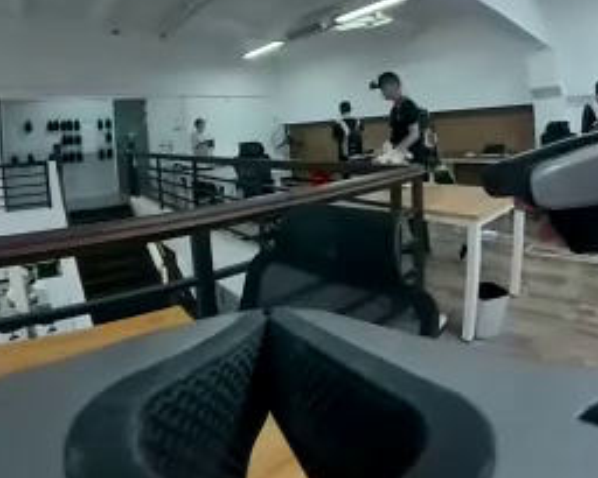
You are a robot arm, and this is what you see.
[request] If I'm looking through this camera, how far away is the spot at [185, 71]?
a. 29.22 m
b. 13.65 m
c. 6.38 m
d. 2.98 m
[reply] c
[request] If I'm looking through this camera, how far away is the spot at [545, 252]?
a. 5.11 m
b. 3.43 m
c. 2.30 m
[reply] b
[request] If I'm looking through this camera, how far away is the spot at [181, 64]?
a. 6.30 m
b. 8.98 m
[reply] a
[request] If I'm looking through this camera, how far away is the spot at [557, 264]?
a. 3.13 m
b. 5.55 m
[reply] a
